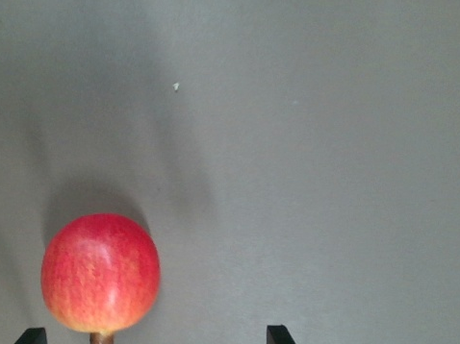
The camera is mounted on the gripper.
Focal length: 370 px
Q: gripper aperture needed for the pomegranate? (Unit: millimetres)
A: Approx. 75 millimeters
